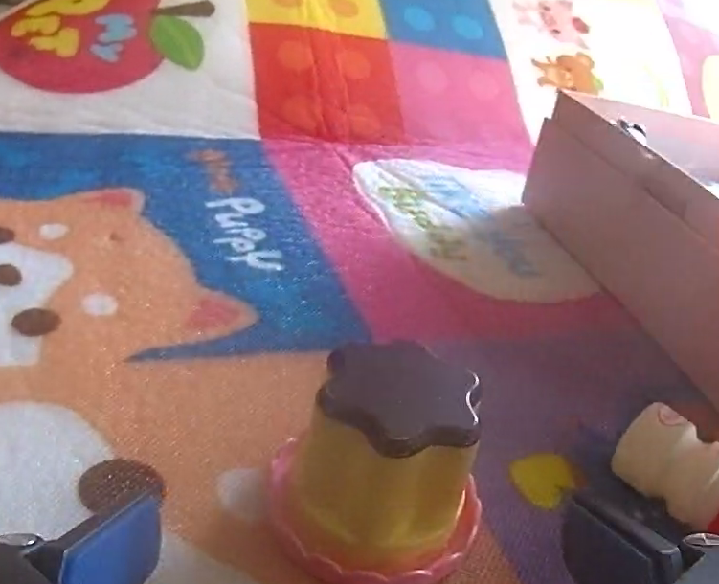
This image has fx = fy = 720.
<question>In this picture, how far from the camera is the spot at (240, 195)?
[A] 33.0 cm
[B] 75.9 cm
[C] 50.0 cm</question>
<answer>[A] 33.0 cm</answer>
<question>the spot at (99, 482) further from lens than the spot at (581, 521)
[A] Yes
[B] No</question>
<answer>[A] Yes</answer>
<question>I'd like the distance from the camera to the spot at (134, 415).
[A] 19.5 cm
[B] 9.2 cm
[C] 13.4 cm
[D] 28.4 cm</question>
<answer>[A] 19.5 cm</answer>
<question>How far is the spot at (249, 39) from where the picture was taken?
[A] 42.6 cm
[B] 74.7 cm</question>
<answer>[A] 42.6 cm</answer>
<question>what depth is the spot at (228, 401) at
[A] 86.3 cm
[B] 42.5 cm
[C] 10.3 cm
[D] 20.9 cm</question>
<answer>[D] 20.9 cm</answer>
